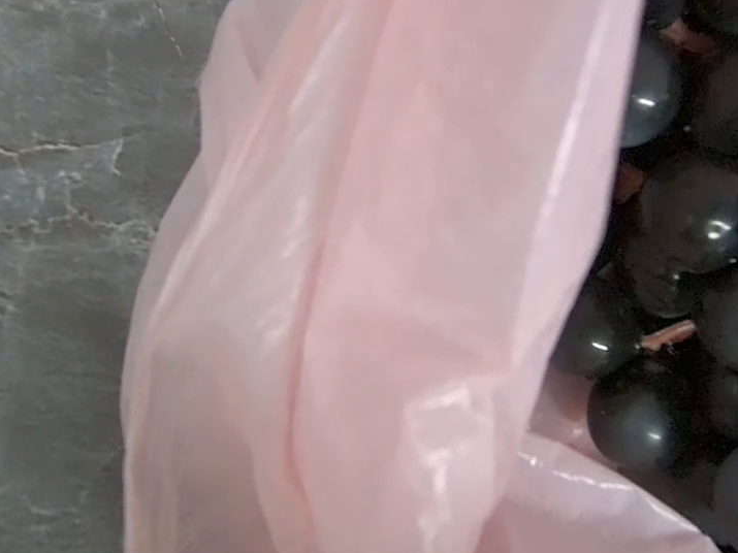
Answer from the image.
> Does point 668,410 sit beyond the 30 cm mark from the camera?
no
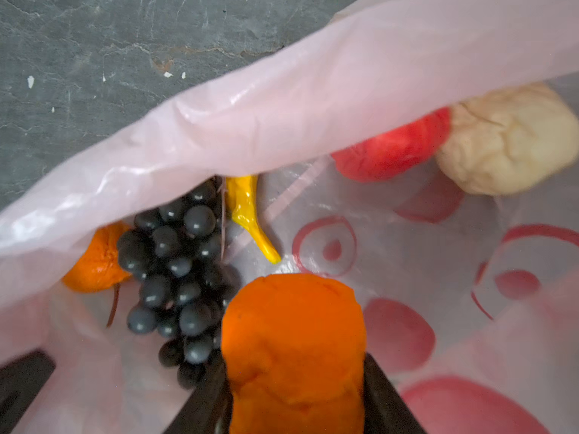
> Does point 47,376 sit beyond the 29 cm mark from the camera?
no
